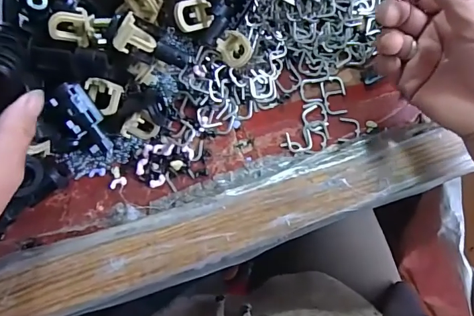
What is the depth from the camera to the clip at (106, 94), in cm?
28.4
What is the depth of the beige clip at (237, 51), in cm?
30.8
